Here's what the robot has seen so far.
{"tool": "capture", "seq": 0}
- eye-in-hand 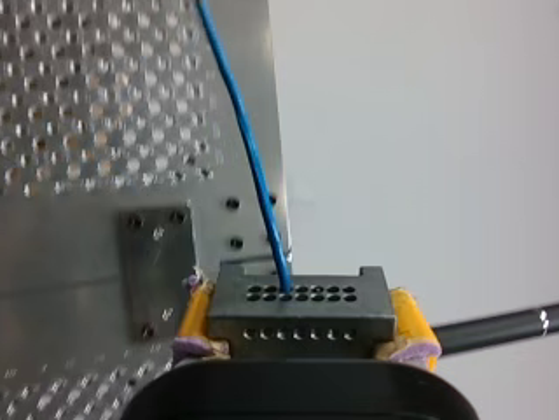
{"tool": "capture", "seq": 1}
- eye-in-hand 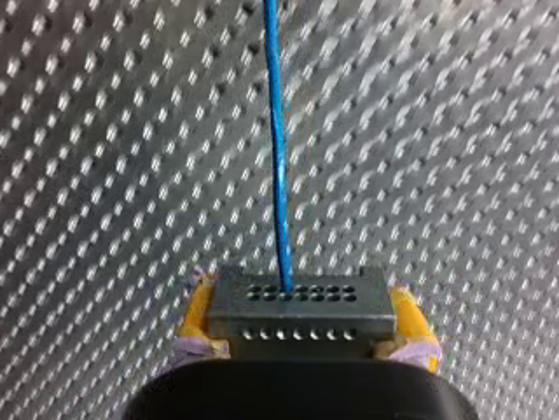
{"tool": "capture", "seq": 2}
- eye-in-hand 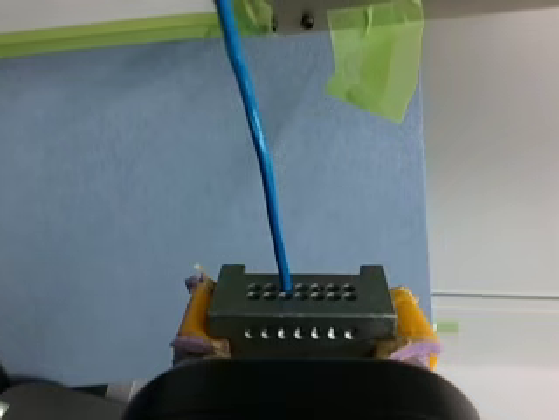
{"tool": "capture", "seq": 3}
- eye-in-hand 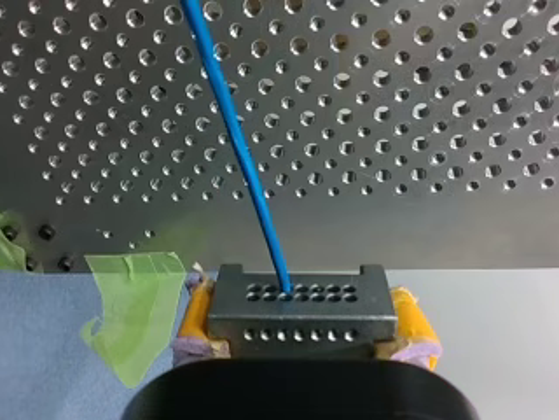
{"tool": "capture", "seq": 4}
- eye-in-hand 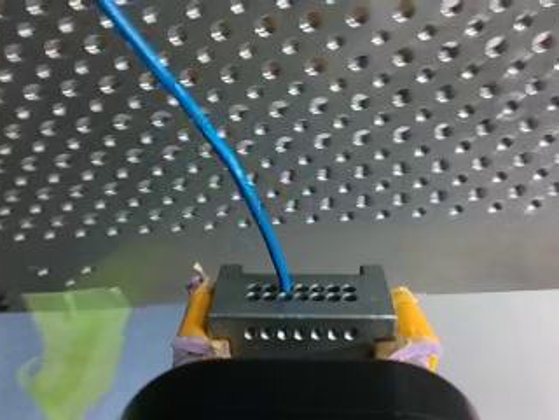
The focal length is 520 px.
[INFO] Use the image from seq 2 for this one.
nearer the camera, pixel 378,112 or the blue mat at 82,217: Pixel 378,112
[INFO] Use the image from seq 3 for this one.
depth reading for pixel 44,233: 15 in
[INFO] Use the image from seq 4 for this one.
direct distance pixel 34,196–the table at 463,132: 9 in
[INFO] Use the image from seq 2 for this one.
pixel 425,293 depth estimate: 28 in
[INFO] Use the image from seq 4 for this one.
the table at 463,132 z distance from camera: 10 in
